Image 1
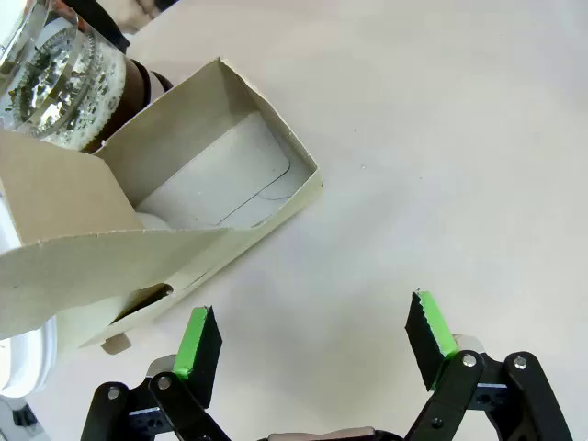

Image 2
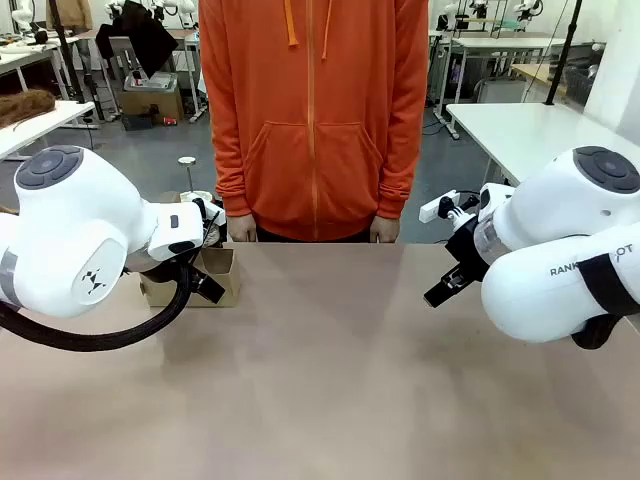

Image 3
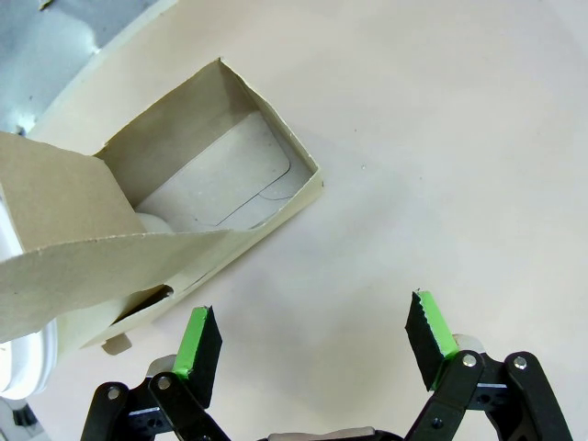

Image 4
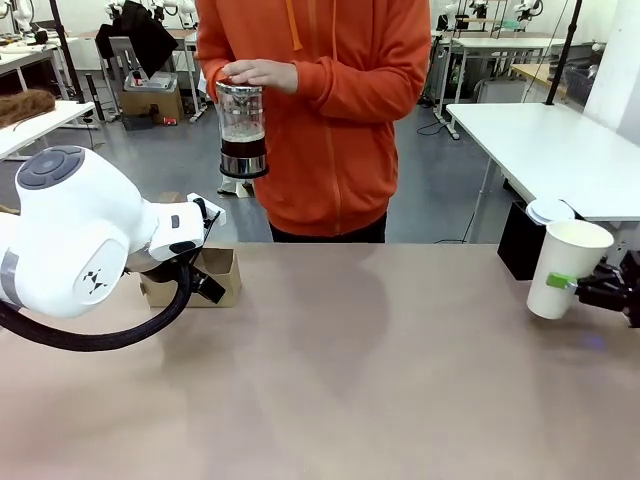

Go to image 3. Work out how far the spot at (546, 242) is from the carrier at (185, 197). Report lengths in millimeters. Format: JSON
{"answer_mm": 298}

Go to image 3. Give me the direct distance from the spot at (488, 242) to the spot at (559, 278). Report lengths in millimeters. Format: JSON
{"answer_mm": 80}

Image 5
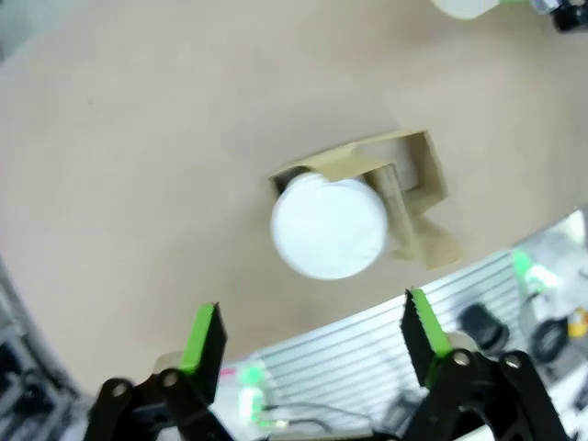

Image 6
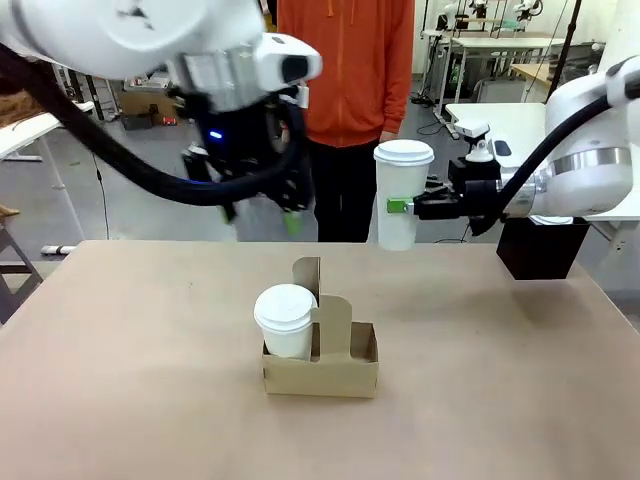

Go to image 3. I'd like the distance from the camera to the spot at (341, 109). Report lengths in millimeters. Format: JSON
{"answer_mm": 246}

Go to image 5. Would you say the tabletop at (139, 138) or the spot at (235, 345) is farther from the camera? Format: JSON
{"answer": "spot at (235, 345)"}

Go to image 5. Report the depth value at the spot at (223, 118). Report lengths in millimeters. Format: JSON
{"answer_mm": 411}

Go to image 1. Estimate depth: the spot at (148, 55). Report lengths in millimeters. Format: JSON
{"answer_mm": 276}

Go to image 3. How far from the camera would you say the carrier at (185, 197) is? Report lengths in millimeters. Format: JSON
{"answer_mm": 260}

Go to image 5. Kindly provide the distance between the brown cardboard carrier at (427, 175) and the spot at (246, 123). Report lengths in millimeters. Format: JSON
{"answer_mm": 241}

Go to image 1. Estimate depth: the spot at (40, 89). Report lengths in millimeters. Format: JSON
{"answer_mm": 138}

